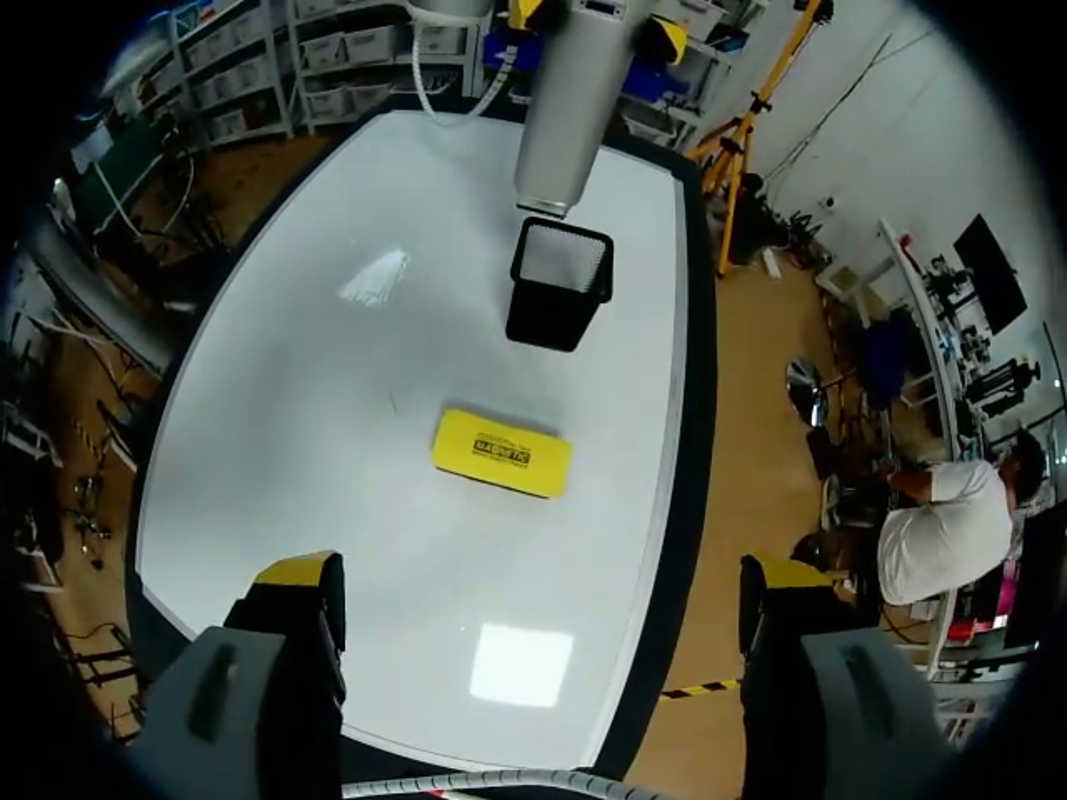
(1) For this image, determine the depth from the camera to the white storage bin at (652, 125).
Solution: 136.3 cm.
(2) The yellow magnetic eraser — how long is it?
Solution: 10.8 cm.
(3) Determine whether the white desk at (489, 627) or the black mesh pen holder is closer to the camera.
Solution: The white desk.
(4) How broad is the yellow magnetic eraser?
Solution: 4.5 cm.
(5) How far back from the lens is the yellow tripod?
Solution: 110.3 cm.
